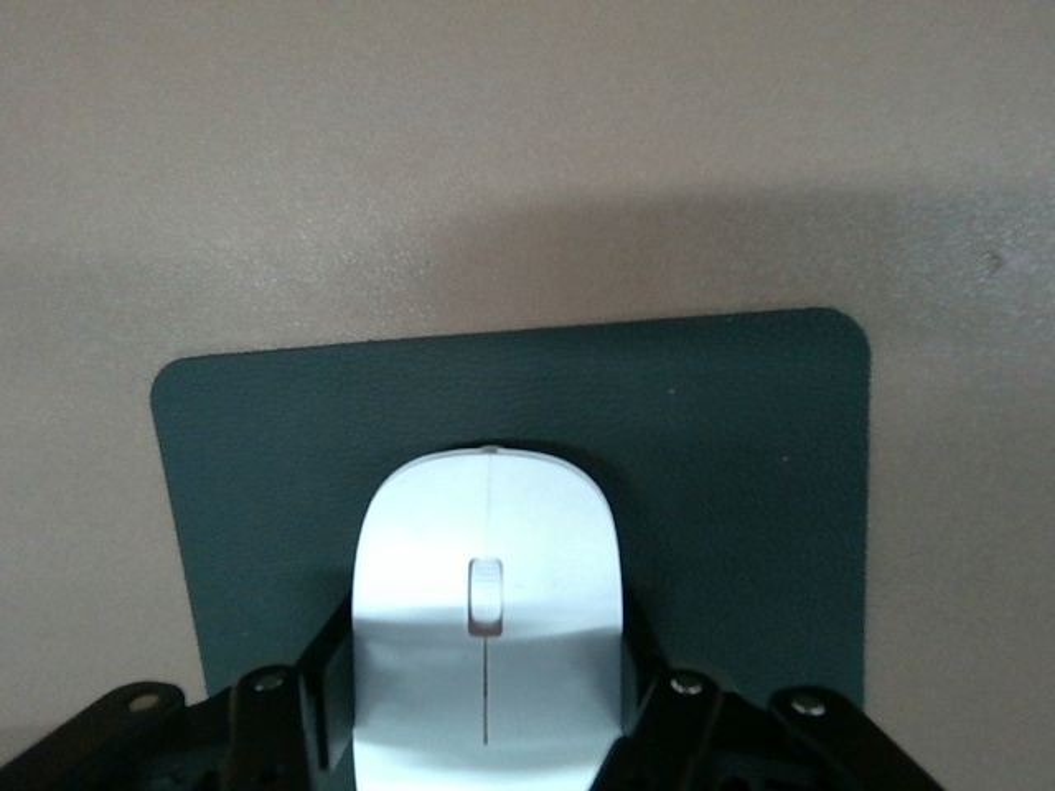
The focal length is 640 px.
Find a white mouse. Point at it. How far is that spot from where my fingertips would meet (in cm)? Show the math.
Where the fingertips would meet: pixel (492, 644), depth ~ 16.4 cm
White mouse: pixel (487, 546), depth ~ 13.4 cm
Ahead = object depth - fingertip depth = 13.4 - 16.4 = -3.0 cm
Right of the fingertips ~ 0.1 cm
Down from the fingertips ~ -3.2 cm
Total distance = sqrt(ahead**2 + right**2 + down**2) = sqrt((-3.0)**2 + 0.1**2 + (-3.2)**2) = 4.4 cm
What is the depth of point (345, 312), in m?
0.14
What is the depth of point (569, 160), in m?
0.14
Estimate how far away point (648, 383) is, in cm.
14.3
